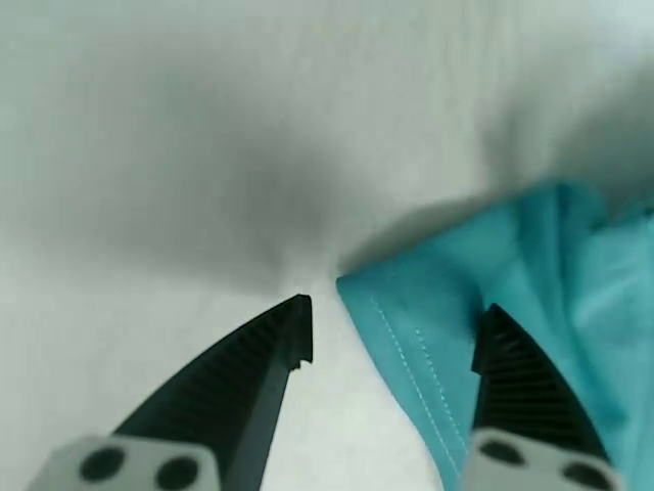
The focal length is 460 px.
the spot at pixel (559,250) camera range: 14.2 cm.
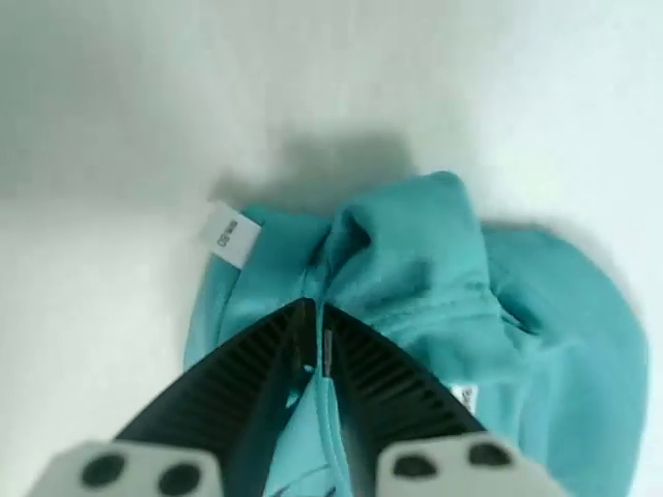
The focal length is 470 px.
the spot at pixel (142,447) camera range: 7.5 cm.
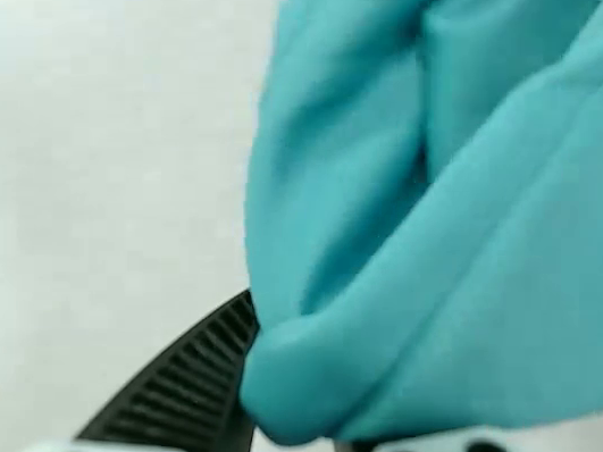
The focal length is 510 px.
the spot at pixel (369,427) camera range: 8.4 cm.
